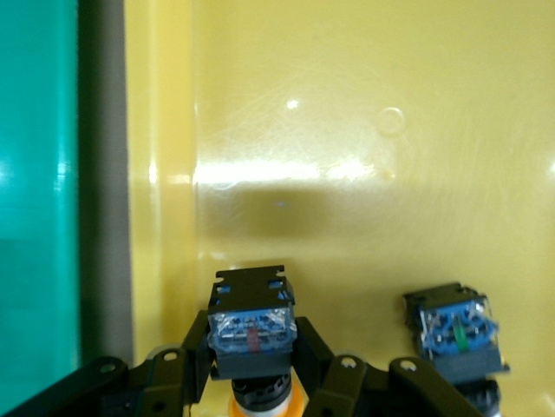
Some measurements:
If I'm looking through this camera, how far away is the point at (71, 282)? Approximately 170mm
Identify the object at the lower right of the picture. It is a small black and clear-cased electrical component, apparently a relay, with blue and green parts inside.
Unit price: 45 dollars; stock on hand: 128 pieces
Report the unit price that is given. The unit price is 45 dollars.
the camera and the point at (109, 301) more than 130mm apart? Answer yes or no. Yes
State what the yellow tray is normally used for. It is normally used for holding or sorting items.
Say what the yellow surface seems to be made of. Smooth, shiny plastic
